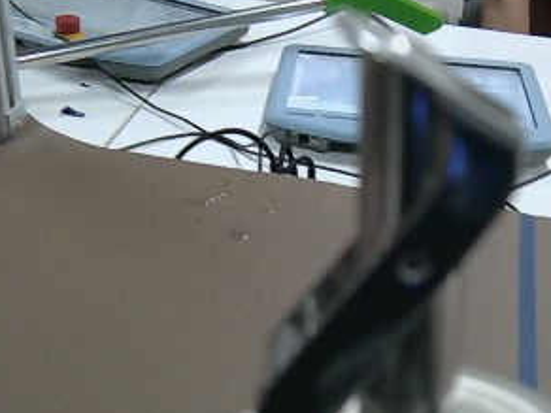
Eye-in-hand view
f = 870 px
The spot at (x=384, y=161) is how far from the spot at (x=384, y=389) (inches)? About 2.0 inches.
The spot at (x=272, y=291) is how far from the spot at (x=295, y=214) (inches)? About 3.6 inches.
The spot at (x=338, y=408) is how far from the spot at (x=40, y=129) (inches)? About 20.1 inches.
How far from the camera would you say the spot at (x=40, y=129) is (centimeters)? About 65.4 centimeters.
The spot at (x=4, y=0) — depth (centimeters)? About 60.8 centimeters.
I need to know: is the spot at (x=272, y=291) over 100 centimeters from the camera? No.
